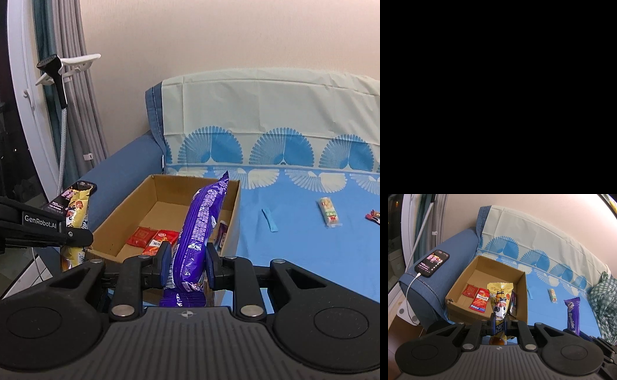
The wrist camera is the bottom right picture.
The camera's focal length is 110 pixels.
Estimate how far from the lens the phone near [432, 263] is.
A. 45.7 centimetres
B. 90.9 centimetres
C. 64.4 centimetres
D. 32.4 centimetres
D
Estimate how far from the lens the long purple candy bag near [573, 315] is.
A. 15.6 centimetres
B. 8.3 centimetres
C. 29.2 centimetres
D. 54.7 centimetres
A
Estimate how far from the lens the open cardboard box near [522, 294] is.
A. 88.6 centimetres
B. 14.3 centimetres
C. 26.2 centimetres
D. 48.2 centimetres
D
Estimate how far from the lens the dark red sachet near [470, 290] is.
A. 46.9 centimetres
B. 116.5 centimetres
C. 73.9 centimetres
A
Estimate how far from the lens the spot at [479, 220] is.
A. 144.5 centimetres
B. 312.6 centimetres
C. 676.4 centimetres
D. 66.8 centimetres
D
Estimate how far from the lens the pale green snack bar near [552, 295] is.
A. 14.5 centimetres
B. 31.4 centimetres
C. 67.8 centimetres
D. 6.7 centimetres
C
